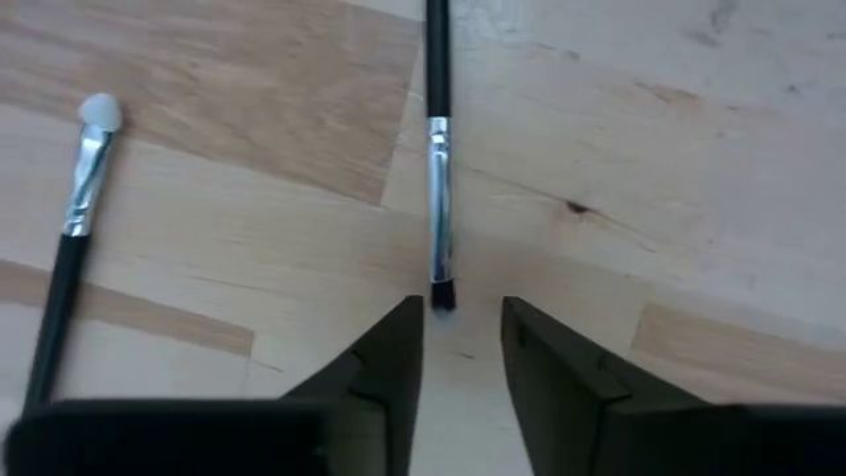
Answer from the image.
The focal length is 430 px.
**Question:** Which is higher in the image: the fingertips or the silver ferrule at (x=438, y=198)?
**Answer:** the silver ferrule at (x=438, y=198)

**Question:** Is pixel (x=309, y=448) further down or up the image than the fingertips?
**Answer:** down

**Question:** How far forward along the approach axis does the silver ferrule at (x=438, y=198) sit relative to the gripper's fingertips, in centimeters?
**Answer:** 1.0

